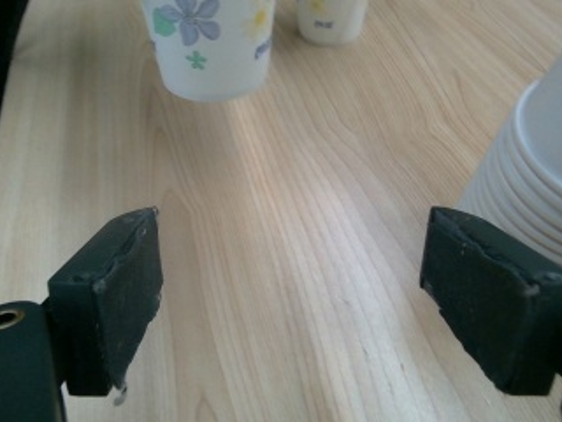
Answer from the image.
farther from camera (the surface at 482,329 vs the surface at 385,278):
the surface at 385,278
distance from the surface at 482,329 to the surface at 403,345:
11.7 cm
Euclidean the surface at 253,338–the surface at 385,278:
7.6 cm
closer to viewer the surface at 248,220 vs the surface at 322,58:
the surface at 248,220
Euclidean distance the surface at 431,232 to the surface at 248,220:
14.5 cm
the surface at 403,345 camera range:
18.7 cm
